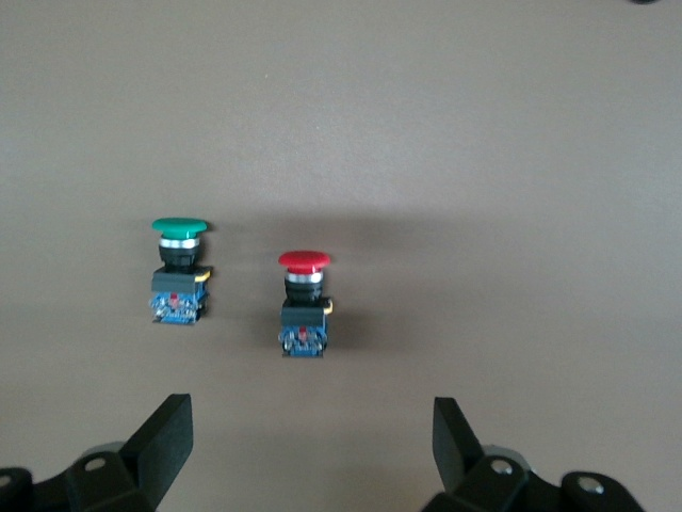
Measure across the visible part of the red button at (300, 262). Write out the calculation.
Physical size ≈ 3.7 cm
Opposite edges: (279, 262), (329, 262)
Size in pixels = 329 − 279 = 50 px
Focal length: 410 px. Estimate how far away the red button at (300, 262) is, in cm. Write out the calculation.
Distance = focal length × physical size ÷ size in pixels = 410 × 3.7 ÷ 50 = 30.3 cm
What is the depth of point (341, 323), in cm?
33.9
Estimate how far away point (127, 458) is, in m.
0.113
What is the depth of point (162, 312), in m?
0.309
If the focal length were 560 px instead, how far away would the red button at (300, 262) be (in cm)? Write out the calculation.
Distance = focal length × physical size ÷ size in pixels = 560 × 3.7 ÷ 50 = 41.4 cm
